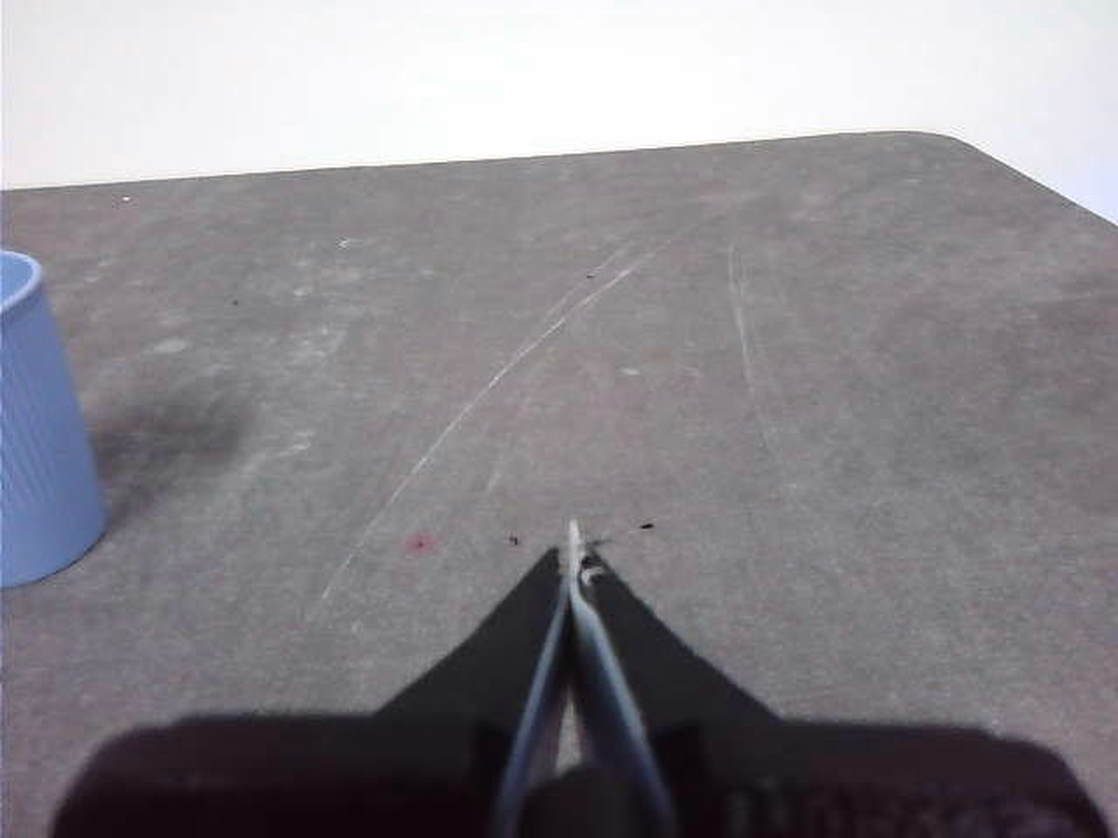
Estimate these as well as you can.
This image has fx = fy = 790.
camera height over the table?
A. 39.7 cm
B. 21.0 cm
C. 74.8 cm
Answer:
B. 21.0 cm
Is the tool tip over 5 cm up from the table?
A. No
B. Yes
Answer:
B. Yes
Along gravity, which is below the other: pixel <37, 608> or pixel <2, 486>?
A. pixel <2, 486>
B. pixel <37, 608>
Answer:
B. pixel <37, 608>
